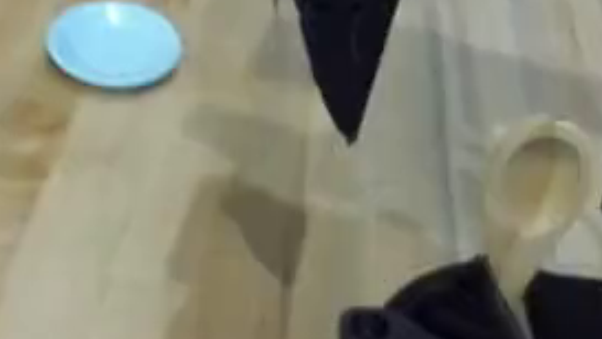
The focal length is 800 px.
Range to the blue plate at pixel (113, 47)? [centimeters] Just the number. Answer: 51.0
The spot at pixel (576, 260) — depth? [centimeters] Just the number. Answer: 45.5
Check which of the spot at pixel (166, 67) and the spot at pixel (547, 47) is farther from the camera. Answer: spot at pixel (547, 47)
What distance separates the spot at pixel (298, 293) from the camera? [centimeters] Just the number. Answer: 40.7
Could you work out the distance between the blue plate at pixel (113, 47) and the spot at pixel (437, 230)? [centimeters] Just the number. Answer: 23.0
